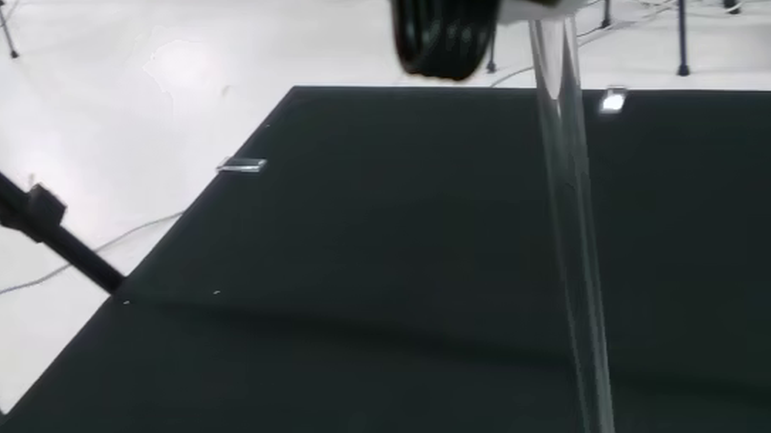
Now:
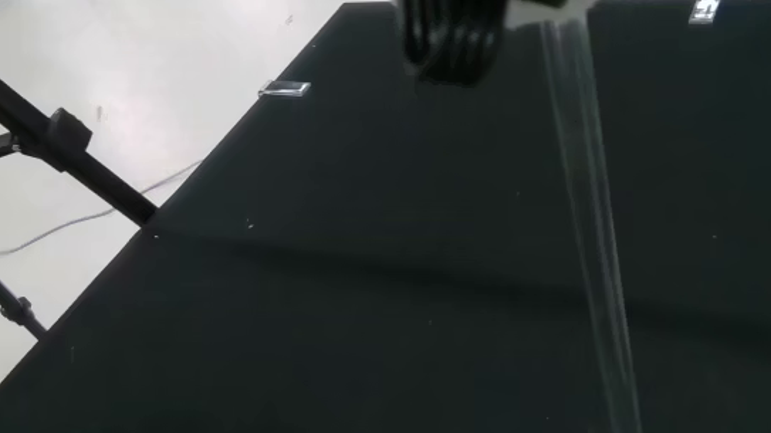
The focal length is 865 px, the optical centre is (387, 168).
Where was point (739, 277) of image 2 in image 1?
[649, 333]
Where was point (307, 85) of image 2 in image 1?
[264, 162]
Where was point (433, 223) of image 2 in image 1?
[385, 288]
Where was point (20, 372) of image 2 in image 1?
[1, 431]
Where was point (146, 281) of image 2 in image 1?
[119, 345]
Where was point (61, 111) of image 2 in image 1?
[38, 187]
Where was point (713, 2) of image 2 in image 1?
[620, 96]
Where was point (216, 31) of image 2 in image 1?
[151, 101]
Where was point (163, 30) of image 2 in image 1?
[98, 99]
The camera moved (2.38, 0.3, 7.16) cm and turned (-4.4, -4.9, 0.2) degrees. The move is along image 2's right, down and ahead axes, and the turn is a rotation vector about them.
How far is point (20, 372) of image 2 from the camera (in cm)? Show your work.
In image 1: (1, 431)
Lens distortion: small
Without the rotation = (1, 431) rotated by (4.4, 4.9, -0.2) degrees = (94, 354)
Disparity in x = 94 - 20 = 74 px
Pixels from centre = 94 - 387 = -293 px
Depth = (focal length · move right - pixels from centre · move ahead) / disparity = (865 · 2.38 - (-293) · 7.16) / 74 = (2058.7 - (-2097.88)) / 74 = 4156.58 / 74 = 56.2 cm
